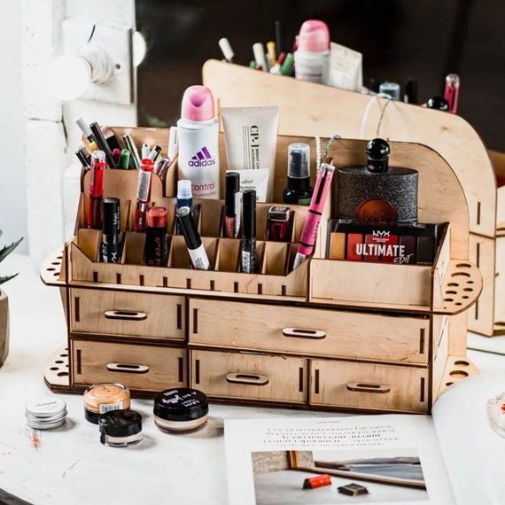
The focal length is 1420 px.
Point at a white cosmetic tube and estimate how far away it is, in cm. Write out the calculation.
Pixel: (252, 140)
Endpoints: (244, 107), (264, 200)
Size in pixels = sqrt((264 - 244)**2 + (200 - 107)**2) = 95 px
Real size ~ 10.6 cm
Distance = focal length * real size / size in pixels = 1420 * 10.6 / 95 = 158.4 cm
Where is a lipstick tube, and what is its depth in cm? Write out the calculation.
Pixel: (314, 213)
Endpoints: (293, 269), (329, 165)
Size in pixels = sqrt((329 - 293)**2 + (269 - 165)**2) = 110 px
Real size ~ 11.7 cm
Distance = focal length * real size / size in pixels = 1420 * 11.7 / 110 = 151.0 cm
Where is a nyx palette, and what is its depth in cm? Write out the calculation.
Pixel: (382, 242)
Endpoints: (327, 240), (436, 244)
Size in pixels = sqrt((436 - 327)**2 + (244 - 240)**2) = 109 px
Real size ~ 11.8 cm
Distance = focal length * real size / size in pixels = 1420 * 11.8 / 109 = 153.7 cm
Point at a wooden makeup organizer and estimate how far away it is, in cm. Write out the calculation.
Pixel: (268, 306)
Endpoints: (66, 306), (474, 302)
Size in pixels = sqrt((474 - 66)**2 + (306 - 302)**2) = 408 px
Real size ~ 44.0 cm
Distance = focal length * real size / size in pixels = 1420 * 44.0 / 408 = 153.1 cm
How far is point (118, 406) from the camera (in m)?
1.53
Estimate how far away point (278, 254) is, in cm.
152.6
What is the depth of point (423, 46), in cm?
183.3
